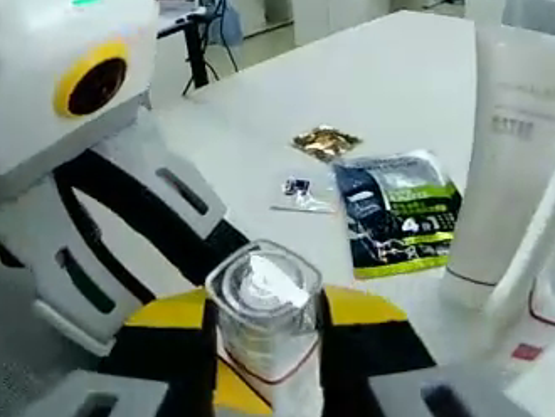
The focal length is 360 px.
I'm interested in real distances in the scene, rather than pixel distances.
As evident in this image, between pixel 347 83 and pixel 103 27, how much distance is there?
518 mm

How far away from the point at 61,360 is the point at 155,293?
0.097 m

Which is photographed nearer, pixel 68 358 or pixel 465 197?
pixel 465 197

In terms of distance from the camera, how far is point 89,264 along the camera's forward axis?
111 millimetres

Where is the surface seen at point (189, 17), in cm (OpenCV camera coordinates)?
(-14.7, -30.9, 50.5)

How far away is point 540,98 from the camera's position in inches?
4.87

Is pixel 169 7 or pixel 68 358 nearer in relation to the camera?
pixel 68 358

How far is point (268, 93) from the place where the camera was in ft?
1.765

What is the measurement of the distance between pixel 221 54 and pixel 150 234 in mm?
3290

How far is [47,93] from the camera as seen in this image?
74mm

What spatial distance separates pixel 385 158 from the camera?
1.213ft

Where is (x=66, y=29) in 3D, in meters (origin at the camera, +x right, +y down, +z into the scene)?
(-0.053, -0.042, 0.067)

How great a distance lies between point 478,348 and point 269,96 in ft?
1.489

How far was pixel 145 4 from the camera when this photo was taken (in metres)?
0.087

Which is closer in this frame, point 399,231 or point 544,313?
point 544,313

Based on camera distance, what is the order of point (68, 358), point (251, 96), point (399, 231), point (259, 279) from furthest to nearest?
point (251, 96) > point (399, 231) > point (68, 358) > point (259, 279)

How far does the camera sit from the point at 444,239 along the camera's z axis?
27.1 centimetres

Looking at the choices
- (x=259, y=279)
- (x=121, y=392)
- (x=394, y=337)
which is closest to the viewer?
(x=121, y=392)

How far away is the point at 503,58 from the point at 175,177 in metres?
0.157

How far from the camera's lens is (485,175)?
162 mm

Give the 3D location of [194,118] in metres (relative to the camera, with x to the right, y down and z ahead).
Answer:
(-0.123, -0.130, 0.498)

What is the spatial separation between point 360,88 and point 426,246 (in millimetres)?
337

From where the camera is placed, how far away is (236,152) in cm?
41.4
